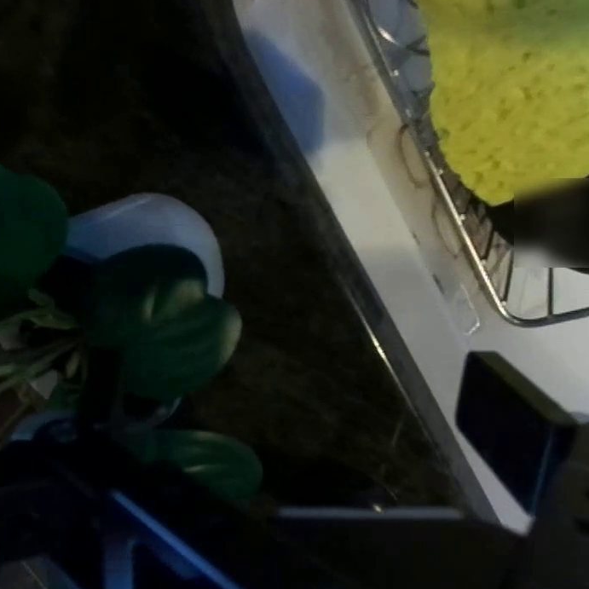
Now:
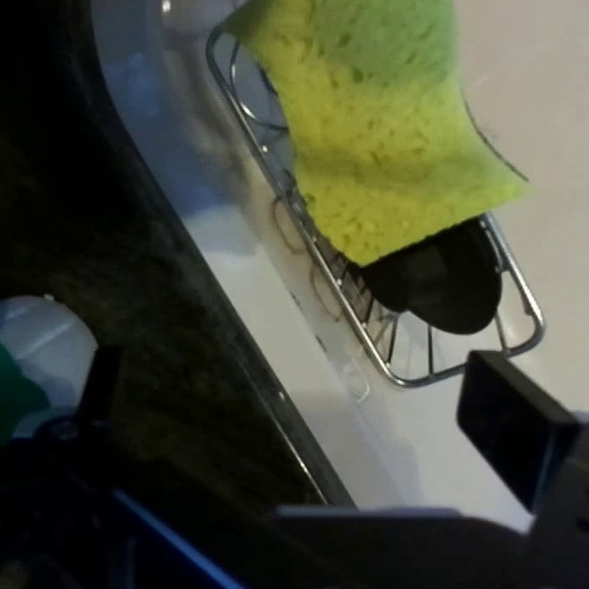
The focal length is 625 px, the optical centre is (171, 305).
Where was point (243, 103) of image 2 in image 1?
[377, 21]
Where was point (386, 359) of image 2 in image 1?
[502, 296]
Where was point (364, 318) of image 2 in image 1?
[484, 253]
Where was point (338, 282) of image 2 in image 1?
[461, 217]
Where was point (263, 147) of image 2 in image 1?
[395, 71]
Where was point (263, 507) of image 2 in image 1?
[367, 440]
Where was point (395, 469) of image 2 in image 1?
hidden
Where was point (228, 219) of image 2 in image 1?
[352, 154]
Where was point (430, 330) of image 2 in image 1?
[552, 266]
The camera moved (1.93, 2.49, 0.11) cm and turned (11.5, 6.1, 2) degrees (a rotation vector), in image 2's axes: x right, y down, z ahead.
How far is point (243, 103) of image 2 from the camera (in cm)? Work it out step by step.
In image 1: (377, 21)
Lens distortion: small
Corrected for the turn = (377, 21) rotated by (-11.5, -6.1, -2) degrees = (287, 162)
Shift in y = 162 - 103 = 59 px
Pixels from centre = 162 - 305 = -143 px
Depth = (focal length × move down - pixels from centre × move ahead) / shift = (625 × 2.49 - (-143) × 0.11) / 59 = (1556.25 - (-15.73)) / 59 = 1571.98 / 59 = 26.6 cm
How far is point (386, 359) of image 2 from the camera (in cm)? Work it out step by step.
In image 1: (502, 296)
Lens distortion: small
Corrected for the turn = (502, 296) rotated by (-11.5, -6.1, -2) degrees = (427, 410)
Shift in y = 410 - 359 = 51 px
Pixels from centre = 410 - 305 = 105 px
Depth = (focal length × move down - pixels from centre × move ahead) / shift = (625 × 2.49 - 105 × 0.11) / 51 = (1556.25 - 11.55) / 51 = 1544.7 / 51 = 30.3 cm
